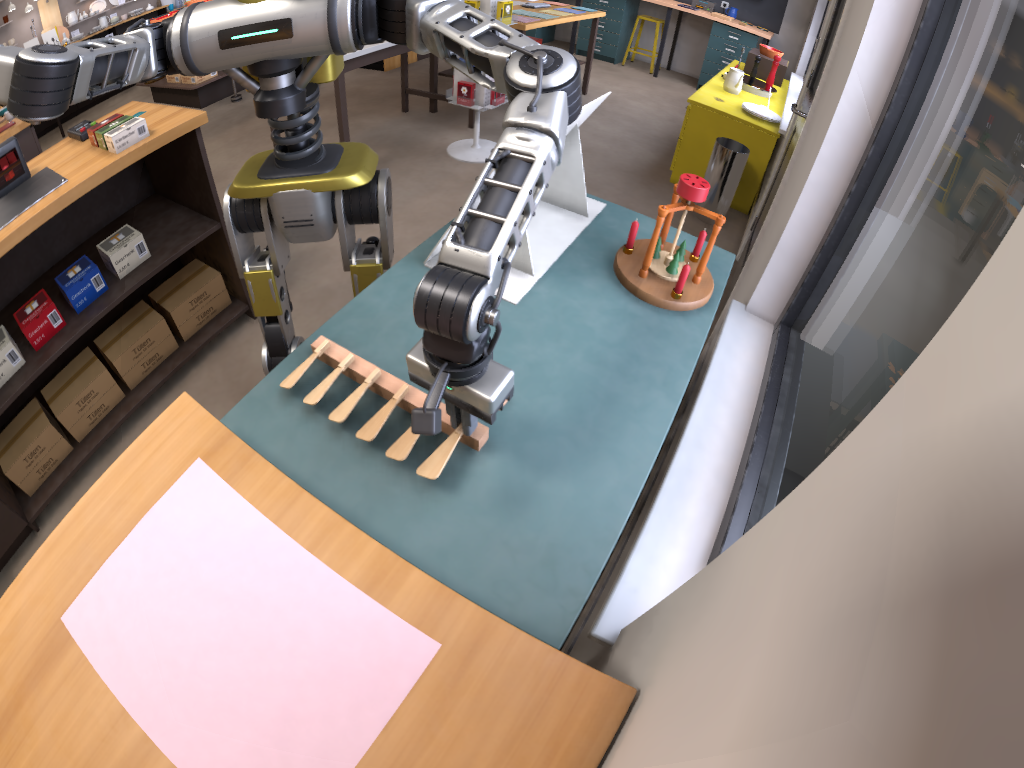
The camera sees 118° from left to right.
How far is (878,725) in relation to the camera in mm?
103

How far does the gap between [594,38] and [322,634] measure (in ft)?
14.670

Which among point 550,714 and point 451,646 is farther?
point 451,646

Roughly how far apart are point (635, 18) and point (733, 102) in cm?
329.5

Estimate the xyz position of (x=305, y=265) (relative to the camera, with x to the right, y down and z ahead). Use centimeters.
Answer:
(-93.7, -53.8, 208.7)

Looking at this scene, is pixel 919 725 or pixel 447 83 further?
pixel 447 83

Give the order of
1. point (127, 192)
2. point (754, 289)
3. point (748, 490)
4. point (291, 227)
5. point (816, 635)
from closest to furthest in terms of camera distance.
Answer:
point (816, 635) < point (748, 490) < point (291, 227) < point (754, 289) < point (127, 192)

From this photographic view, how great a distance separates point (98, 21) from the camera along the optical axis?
139.91 inches

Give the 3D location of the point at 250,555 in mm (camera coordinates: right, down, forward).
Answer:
(-258, 169, 426)

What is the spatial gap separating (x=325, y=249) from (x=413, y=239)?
1.383 ft

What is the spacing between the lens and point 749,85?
2792mm

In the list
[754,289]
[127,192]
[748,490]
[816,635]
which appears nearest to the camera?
[816,635]

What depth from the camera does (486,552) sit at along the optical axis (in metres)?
0.557

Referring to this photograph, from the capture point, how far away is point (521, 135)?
1.482ft

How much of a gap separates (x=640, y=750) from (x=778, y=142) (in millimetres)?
3454

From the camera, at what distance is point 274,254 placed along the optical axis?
91.7 cm

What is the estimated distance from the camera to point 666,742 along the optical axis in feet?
0.850

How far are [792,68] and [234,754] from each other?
6.547m

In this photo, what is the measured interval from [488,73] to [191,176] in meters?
1.425

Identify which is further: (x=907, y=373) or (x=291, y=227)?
(x=291, y=227)

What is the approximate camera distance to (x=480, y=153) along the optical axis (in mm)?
2849

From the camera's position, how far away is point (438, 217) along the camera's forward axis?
2.386m

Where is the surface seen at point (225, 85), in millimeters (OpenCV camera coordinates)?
(-2724, -2838, 3598)
